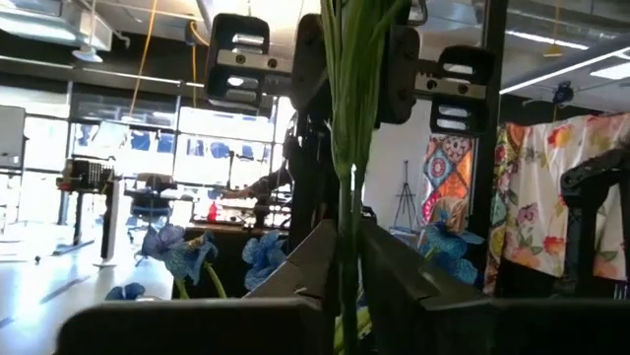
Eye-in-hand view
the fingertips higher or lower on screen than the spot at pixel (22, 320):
Higher.
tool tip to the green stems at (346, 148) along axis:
0.6 cm.
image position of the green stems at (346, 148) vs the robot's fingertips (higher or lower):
Higher.
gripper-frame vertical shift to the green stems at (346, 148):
2.9 cm up.
